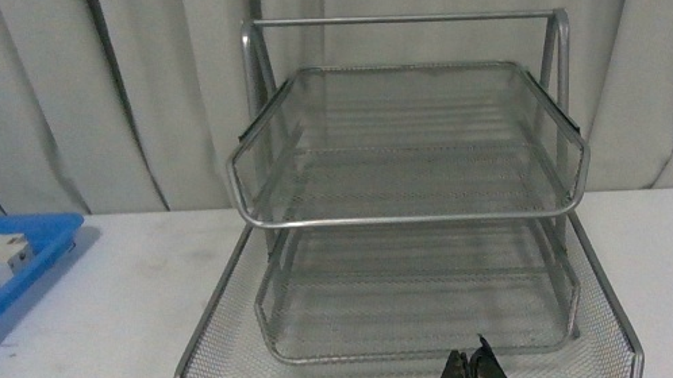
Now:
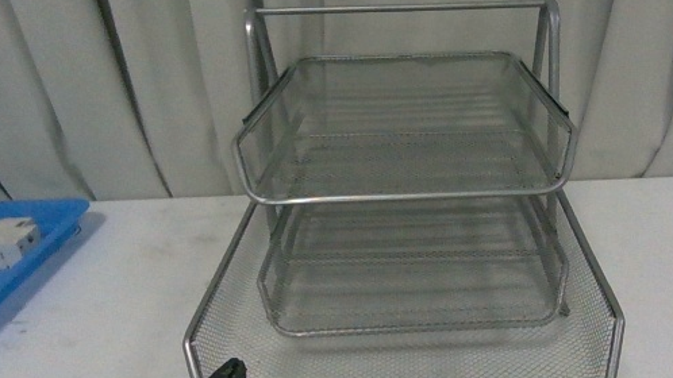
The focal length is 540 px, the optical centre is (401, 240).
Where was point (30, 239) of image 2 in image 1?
[22, 257]
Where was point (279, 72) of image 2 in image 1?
[277, 84]
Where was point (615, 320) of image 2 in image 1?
[634, 355]
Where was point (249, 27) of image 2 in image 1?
[246, 39]
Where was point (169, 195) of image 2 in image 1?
[166, 208]
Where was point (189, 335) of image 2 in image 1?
[181, 370]
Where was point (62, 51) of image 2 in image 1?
[55, 64]
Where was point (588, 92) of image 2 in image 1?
[596, 102]
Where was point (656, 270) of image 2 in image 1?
[669, 288]
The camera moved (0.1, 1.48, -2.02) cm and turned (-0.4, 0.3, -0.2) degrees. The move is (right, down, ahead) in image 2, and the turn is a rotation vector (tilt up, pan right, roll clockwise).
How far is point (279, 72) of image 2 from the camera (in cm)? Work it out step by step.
In image 1: (277, 84)
Lens distortion: small
With the camera's turn undone = (277, 84) rotated by (0.4, -0.3, 0.2) degrees = (274, 79)
Disparity in y = 79 - 72 = 7 px, too small to triangulate
Estimated depth ~ 65.1 cm
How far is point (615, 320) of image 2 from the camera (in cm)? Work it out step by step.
In image 1: (634, 355)
Lens distortion: small
With the camera's turn undone = (634, 355) rotated by (0.4, -0.3, 0.2) degrees = (630, 352)
Disparity in y = 352 - 320 = 32 px
Pixels from centre = 352 - 240 = 112 px
Depth = (focal length * move down - pixels from centre * move ahead) / disparity = (540 * 1.48 - 112 * (-2.02)) / 32 = (799.2 - (-226.24)) / 32 = 1025.44 / 32 = 32.0 cm
